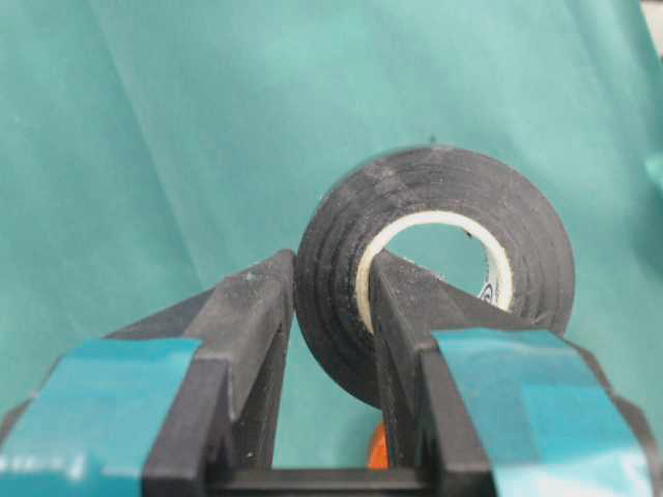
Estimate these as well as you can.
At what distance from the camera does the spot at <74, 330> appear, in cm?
Around 10.5 cm
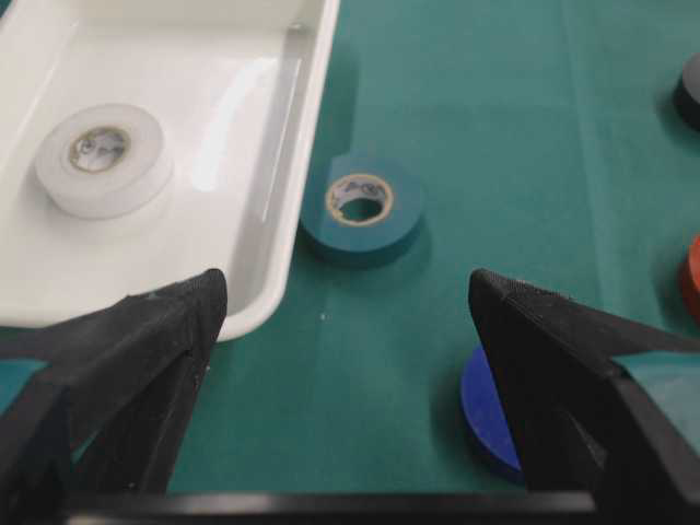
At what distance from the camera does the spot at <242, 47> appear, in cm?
Around 48.5 cm
